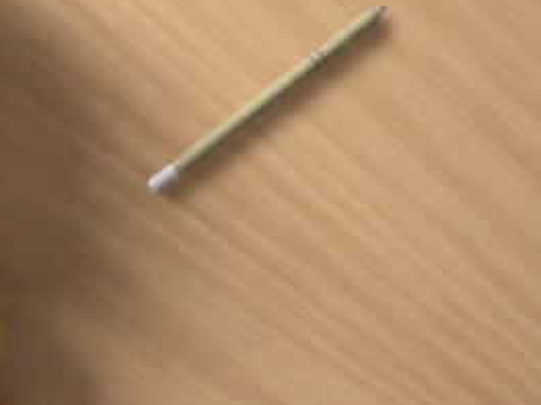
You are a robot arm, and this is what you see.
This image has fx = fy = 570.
Question: Which is at less depth: the pen at (262,101) or the point at (539,297)?
Answer: the pen at (262,101)

Question: Depth to the point at (167,54), please. Use cm. Round it. Spell it out.
Answer: twenty-six centimetres

Question: In this picture, how far from the camera is the point at (249,157) in cm? Round it. Spell it out.
Answer: twenty-seven centimetres

